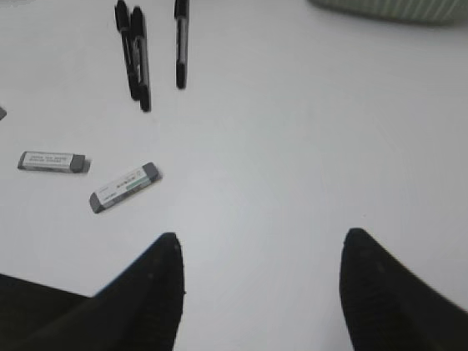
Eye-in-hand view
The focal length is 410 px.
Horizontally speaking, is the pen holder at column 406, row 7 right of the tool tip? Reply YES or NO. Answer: YES.
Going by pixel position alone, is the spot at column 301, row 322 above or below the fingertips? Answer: Below.
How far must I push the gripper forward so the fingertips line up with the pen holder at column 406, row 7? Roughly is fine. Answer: Roughly 34 cm.
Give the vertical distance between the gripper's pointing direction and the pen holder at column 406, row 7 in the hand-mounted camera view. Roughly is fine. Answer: 6 cm up.
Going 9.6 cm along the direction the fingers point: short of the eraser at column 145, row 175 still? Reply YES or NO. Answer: YES.
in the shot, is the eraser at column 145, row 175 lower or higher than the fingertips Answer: Higher.
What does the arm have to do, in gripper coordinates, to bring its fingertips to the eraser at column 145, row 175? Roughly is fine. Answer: 10 cm to the left, 7 cm down, 22 cm forward.
